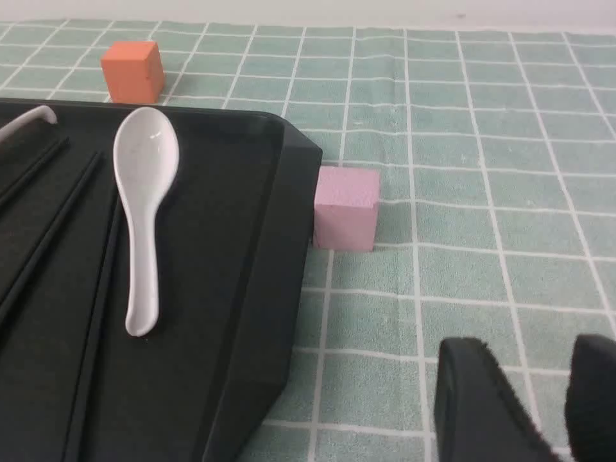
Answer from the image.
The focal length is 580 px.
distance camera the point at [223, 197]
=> 38.4 cm
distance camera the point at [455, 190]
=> 39.4 cm
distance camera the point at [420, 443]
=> 25.4 cm
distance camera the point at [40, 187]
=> 39.6 cm
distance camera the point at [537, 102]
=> 47.7 cm
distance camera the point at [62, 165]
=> 41.6 cm
